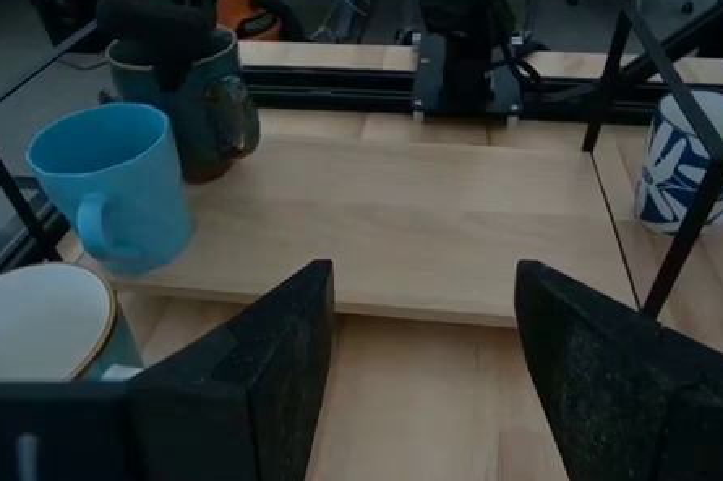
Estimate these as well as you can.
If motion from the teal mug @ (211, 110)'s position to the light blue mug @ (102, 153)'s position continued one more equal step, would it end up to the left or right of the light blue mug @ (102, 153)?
Left
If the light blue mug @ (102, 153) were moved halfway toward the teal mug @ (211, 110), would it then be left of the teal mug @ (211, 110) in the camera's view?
Yes
